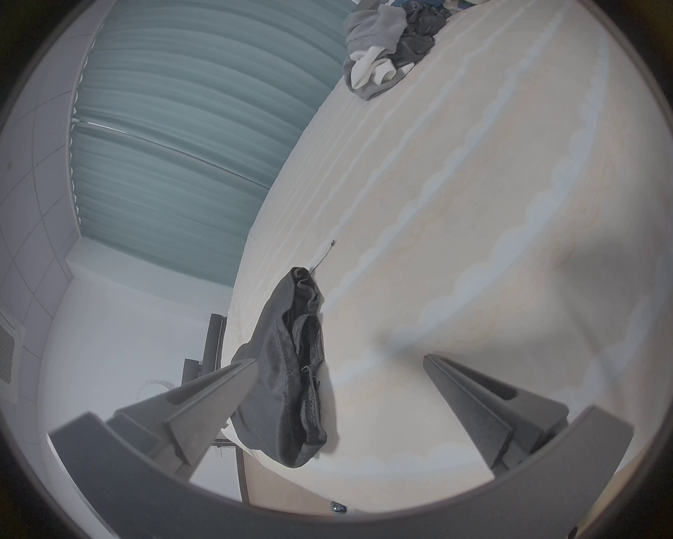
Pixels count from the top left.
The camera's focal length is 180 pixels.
depth of the point at (399, 411) - 9.2 centimetres
camera-to-point at (395, 215) distance - 14.9 centimetres
viewer distance to the point at (288, 380) - 14.7 centimetres
